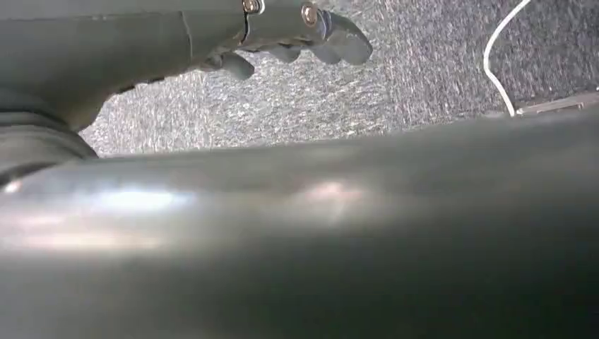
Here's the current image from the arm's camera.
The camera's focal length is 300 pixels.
* **pixel 486,56 distance to camera:** 453 mm
* **sensor-to-pixel 405,91 distance:** 508 mm
* **pixel 400,123 z-depth:** 510 mm
* **real distance pixel 486,56 to pixel 319,119:** 281 mm
* **pixel 181,101 distance from lens:** 700 mm
* **depth order pixel 364,22 vs pixel 520,37 - farther:** Pixel 364,22
* **lens-to-pixel 319,119 distance:** 561 mm
